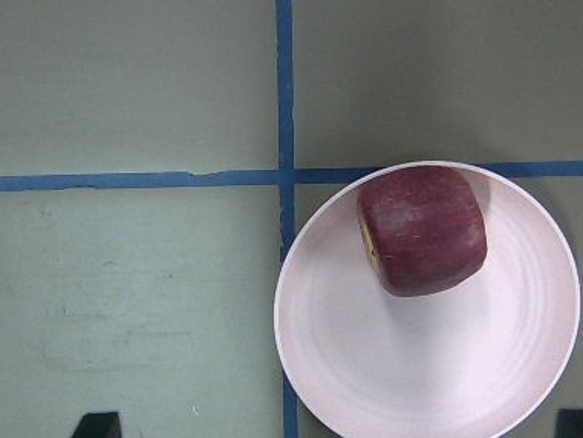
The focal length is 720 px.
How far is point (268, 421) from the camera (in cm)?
50.2
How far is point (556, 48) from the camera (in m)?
0.45
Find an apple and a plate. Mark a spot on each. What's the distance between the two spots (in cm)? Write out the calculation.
Apple: pixel (423, 233), depth ≈ 39.5 cm
Plate: pixel (430, 375), depth ≈ 49.4 cm
Gap in the image plane ≈ 9.8 cm
Depth gap = 49.4 - 39.5 = 9.9 cm
Total distance = sqrt(gap in the image plane^2 + depth gap^2) = sqrt(9.8^2 + 9.9^2) = 13.9 cm
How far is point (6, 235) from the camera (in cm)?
47.0
